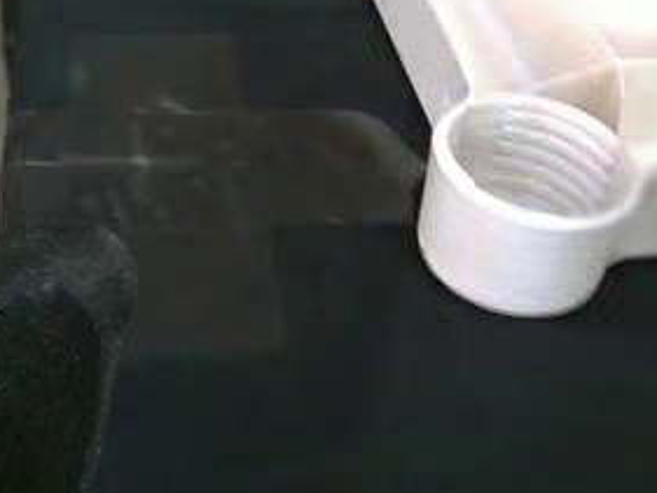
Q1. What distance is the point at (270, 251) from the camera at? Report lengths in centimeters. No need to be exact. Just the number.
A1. 27

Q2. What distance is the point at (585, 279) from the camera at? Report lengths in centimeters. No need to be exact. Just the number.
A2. 25

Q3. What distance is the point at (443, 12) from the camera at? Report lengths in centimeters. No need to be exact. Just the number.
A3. 29

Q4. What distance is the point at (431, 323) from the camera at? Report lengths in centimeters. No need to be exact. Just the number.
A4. 25

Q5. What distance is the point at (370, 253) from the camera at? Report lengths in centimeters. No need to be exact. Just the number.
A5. 27

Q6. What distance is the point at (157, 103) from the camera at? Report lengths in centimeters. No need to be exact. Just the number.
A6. 31

